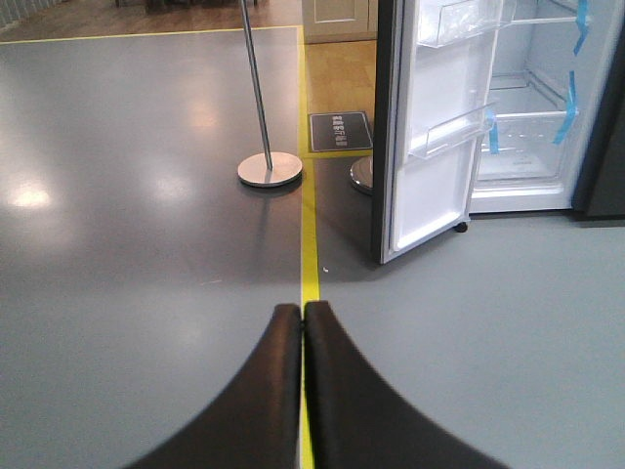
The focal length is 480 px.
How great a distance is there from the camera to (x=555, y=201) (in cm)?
162.6

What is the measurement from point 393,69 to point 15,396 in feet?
3.910

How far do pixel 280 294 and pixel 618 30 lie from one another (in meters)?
1.191

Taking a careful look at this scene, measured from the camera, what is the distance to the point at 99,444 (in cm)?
106.4

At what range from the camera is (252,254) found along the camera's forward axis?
1584 mm

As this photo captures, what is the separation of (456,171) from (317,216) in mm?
522

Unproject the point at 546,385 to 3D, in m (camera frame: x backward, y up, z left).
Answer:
(-1.100, -0.388, -0.554)

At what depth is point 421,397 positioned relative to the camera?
1.097m

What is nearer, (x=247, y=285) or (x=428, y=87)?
(x=428, y=87)

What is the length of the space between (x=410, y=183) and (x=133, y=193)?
1189mm

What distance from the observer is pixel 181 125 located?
2.557 m

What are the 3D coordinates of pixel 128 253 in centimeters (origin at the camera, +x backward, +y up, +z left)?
(-164.5, -13.6, 58.5)

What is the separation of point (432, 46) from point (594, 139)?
2.519 feet

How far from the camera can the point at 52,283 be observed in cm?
154.3

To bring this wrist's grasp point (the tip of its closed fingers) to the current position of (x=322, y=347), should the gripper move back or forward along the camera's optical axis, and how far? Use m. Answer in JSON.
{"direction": "back", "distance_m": 0.028}

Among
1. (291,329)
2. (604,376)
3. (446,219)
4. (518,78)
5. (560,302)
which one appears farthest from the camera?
(518,78)

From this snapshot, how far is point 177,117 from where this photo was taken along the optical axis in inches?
104.60

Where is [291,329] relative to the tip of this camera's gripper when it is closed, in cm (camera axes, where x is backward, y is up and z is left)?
(2.1, 0.6, 0.2)

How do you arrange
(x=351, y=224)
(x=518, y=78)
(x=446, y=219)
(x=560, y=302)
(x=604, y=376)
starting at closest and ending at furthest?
(x=604, y=376), (x=560, y=302), (x=446, y=219), (x=351, y=224), (x=518, y=78)

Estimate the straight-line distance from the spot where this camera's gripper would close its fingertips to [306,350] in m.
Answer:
0.023

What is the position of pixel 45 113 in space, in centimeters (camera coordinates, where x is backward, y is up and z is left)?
(-296.8, 60.7, 155.5)

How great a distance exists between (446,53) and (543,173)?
25.01 inches

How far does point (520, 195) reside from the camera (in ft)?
5.314

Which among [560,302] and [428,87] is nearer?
[428,87]

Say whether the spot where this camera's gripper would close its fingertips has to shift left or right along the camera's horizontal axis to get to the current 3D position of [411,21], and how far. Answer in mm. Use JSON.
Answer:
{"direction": "right", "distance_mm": 252}

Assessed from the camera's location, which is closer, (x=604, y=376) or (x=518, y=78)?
(x=604, y=376)

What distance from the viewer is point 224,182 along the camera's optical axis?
2008 mm
